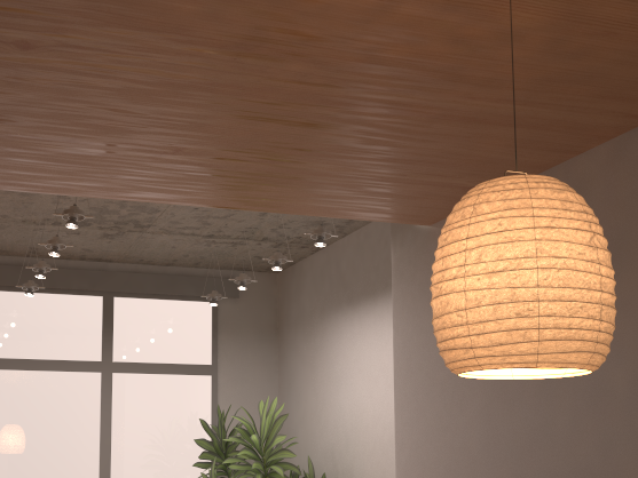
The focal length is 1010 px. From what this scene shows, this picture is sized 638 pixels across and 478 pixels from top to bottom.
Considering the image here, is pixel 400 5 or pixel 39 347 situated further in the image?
pixel 39 347

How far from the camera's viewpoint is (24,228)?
25.6 ft

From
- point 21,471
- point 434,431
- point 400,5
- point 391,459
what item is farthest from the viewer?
point 21,471

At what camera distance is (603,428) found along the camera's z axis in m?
3.84

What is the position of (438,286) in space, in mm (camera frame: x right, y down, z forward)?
(267, 108, 2289)

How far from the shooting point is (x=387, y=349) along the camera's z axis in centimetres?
730

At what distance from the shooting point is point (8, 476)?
8.38m

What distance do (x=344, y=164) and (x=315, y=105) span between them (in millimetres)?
698

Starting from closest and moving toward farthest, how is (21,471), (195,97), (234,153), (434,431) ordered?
(195,97) → (234,153) → (434,431) → (21,471)

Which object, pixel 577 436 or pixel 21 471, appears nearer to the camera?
pixel 577 436

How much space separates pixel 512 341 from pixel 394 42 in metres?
1.23

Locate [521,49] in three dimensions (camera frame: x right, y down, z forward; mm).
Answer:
(605, -563, 3122)

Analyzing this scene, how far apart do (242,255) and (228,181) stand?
14.7 feet

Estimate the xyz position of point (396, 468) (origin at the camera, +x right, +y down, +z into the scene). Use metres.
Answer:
(0.42, 1.25, 5.42)

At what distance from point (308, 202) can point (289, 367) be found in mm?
4605

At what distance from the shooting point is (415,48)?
3.10m

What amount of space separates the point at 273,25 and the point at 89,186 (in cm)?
185

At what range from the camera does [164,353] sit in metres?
9.11

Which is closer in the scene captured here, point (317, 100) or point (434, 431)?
point (317, 100)

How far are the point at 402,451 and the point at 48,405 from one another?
431cm

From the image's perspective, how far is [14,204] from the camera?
7096mm

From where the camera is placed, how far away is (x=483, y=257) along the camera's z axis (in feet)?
7.18

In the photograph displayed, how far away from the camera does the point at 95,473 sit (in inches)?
341
